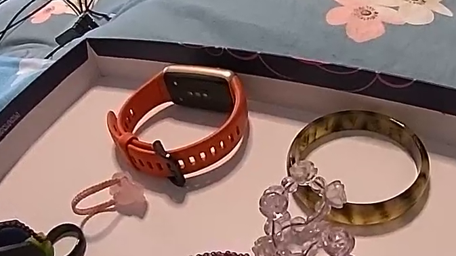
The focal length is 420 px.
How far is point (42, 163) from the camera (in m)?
0.21
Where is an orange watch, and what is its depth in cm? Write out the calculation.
Position in the image: (186, 87)
Endpoints: (130, 162), (239, 78)
Size in pixels = sqrt((239 - 130)^2 + (162 - 78)^2) = 138 px
Actual size: about 6.5 cm
Distance from the camera = focal length * actual size / size in pixels = 420 * 6.5 / 138 = 19.8 cm
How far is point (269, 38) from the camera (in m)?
0.39
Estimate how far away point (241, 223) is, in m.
0.17
